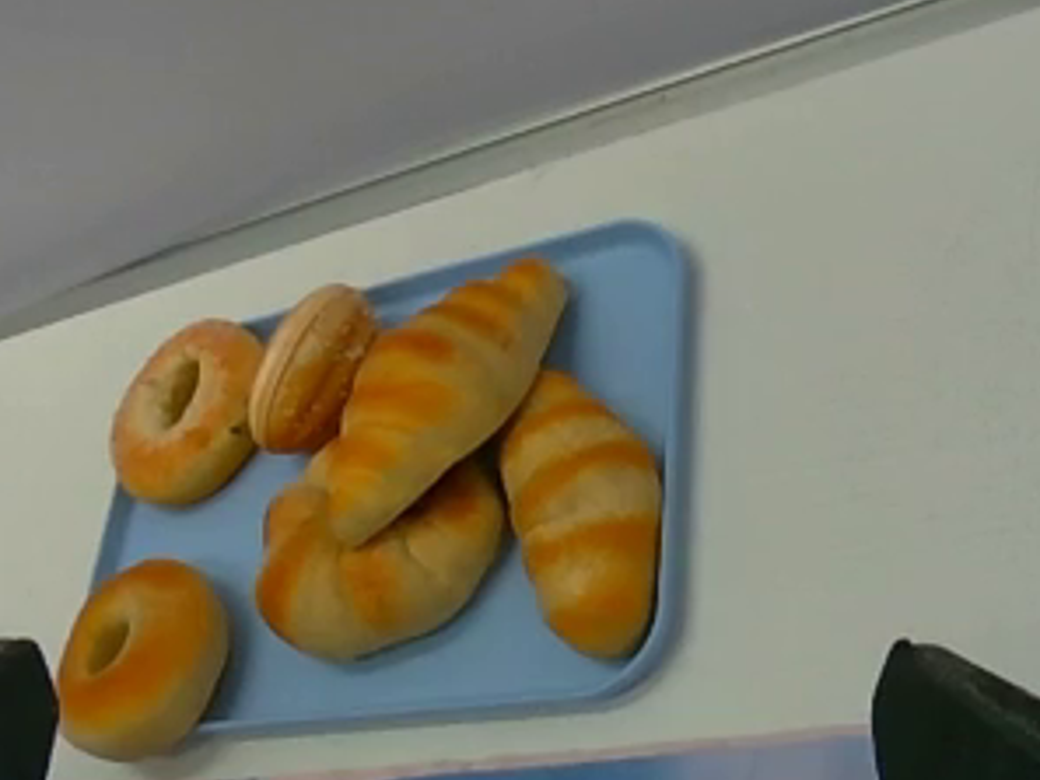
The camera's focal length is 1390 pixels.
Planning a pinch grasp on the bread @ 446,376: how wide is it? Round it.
About 6 centimeters.
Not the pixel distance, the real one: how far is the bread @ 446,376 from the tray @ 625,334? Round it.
About 9 centimeters.
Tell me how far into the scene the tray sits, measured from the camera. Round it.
About 58 centimeters.
